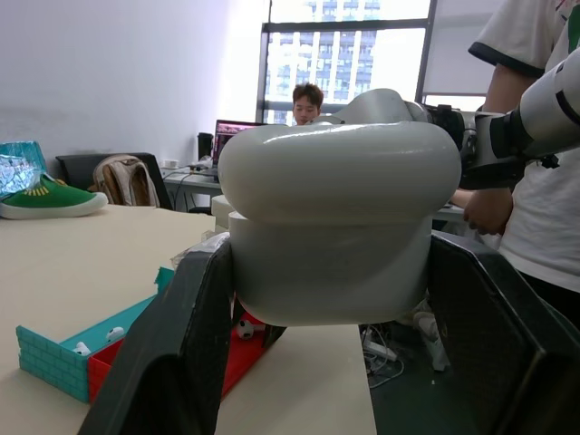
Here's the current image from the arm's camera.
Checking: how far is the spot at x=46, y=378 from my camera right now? 248 millimeters
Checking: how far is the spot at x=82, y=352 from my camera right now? 262 millimeters
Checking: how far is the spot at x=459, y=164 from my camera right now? 80 millimeters
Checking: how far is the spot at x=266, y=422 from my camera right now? 235 millimeters
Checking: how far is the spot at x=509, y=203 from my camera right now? 700 millimeters
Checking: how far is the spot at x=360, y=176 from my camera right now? 74 millimeters
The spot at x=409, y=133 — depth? 76 millimeters
